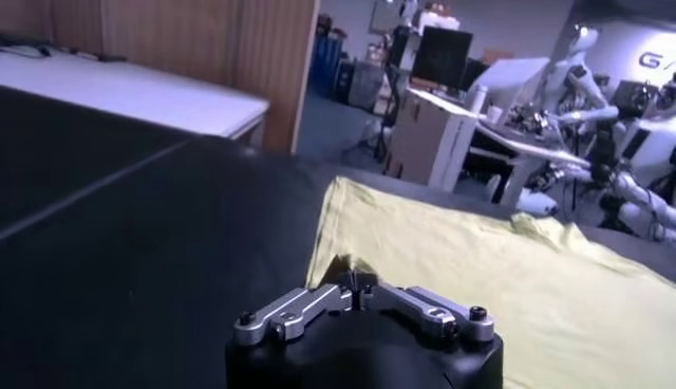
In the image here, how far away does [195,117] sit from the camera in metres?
0.807

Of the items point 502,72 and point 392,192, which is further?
point 502,72

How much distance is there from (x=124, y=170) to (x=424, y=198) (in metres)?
0.493

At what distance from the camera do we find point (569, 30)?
260.36 inches

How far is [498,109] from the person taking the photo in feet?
6.112

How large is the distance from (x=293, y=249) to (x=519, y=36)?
7867 millimetres

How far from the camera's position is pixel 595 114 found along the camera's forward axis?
2.406m

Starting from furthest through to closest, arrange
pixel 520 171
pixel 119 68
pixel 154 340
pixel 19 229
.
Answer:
pixel 520 171 > pixel 119 68 > pixel 19 229 > pixel 154 340

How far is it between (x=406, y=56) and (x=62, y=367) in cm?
303.3

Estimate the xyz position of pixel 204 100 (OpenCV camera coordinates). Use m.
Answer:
(-0.378, -0.267, 0.975)

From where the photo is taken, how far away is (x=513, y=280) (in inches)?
17.76

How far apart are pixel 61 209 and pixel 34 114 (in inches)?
13.70

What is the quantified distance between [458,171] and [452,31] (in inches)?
46.75

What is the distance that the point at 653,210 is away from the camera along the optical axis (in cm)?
156.2

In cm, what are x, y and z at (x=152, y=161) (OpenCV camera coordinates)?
(-28.5, -5.3, 53.0)

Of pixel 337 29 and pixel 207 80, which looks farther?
pixel 337 29

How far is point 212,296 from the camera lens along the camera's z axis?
30.8cm

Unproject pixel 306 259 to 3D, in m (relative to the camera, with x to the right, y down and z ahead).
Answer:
(-0.036, 0.072, 0.391)

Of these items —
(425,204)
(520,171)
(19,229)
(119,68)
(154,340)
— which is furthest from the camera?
(520,171)

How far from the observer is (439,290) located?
39.3cm

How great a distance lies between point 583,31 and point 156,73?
2.875 m

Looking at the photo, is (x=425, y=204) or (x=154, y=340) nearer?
(x=154, y=340)

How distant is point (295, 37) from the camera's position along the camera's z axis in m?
1.093
